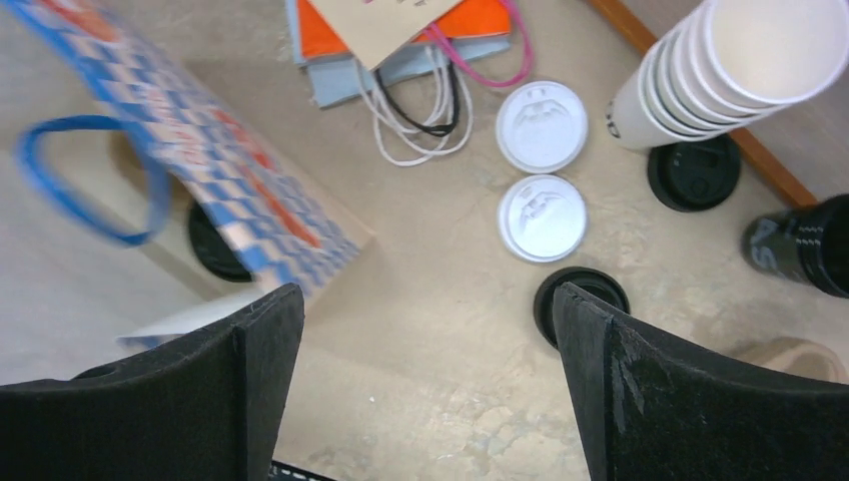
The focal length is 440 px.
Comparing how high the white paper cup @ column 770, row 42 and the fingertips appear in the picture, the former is higher.
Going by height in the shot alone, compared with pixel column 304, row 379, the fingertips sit higher.
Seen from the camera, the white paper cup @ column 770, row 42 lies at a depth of 26 centimetres.
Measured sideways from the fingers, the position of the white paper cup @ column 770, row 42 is 21 centimetres right.
